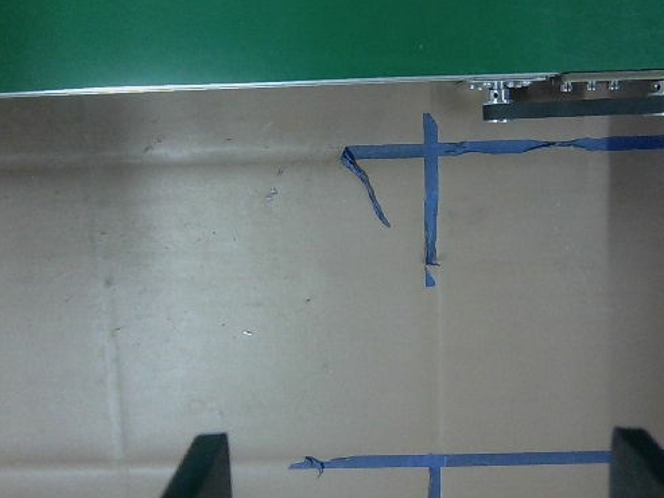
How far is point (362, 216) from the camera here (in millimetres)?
464

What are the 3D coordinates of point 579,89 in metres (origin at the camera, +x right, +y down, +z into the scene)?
(0.155, -0.100, 0.380)

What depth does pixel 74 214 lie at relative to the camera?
0.48 metres

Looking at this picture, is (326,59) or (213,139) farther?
(213,139)

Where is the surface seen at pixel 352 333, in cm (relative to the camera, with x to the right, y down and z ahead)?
(1.6, 6.4, 48.0)

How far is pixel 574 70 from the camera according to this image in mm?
365

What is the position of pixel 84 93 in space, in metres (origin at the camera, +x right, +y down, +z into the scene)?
(-0.154, -0.097, 0.396)

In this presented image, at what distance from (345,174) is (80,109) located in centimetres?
20.1

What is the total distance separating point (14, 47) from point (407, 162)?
266 millimetres

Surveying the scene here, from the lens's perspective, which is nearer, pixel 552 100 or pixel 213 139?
pixel 552 100

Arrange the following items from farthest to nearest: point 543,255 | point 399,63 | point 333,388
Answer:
point 333,388 → point 543,255 → point 399,63

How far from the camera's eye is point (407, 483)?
0.50 metres

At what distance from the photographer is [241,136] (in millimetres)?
462

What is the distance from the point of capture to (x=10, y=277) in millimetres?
495

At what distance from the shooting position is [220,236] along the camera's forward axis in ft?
1.56

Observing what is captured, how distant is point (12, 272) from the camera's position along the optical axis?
494mm

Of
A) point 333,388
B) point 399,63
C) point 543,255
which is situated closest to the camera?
point 399,63

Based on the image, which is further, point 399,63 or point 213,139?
point 213,139

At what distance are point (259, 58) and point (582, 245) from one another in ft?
0.88

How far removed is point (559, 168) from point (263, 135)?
218 millimetres

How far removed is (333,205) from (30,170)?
0.747ft

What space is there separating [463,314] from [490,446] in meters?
0.11

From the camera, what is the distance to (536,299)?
1.522 feet
